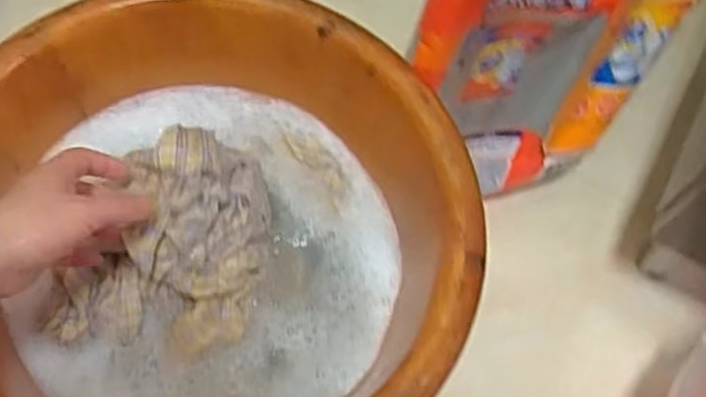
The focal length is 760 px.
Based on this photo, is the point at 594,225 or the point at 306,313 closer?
the point at 306,313

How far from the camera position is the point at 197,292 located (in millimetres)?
555

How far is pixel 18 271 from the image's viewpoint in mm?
411

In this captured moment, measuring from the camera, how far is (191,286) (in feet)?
1.82

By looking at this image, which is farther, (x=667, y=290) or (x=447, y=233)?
(x=667, y=290)

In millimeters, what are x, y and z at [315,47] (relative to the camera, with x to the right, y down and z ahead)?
(-30, -118, 598)

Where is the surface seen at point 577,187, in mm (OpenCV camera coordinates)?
(239, -12, 836)

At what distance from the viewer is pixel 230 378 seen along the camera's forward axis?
0.57 m

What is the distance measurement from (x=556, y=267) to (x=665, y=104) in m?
0.25

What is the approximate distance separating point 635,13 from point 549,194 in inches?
8.09

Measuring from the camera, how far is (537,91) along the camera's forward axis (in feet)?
2.30

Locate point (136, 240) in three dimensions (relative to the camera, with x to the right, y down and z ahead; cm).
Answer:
(-15.5, 3.0, 53.3)

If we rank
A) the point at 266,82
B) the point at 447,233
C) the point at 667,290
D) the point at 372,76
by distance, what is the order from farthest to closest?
the point at 667,290, the point at 266,82, the point at 372,76, the point at 447,233

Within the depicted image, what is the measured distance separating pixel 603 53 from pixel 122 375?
1.637 ft

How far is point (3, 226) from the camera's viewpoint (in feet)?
1.31

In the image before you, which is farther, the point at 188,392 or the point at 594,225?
the point at 594,225

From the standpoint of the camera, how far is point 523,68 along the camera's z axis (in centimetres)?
68.0

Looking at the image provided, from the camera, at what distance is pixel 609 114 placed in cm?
74.8

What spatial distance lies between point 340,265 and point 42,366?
245 millimetres

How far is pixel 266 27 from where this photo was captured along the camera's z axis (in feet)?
1.96

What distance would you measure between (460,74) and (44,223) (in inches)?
13.49

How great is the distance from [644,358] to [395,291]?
300 millimetres

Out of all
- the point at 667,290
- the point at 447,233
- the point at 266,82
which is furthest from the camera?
the point at 667,290
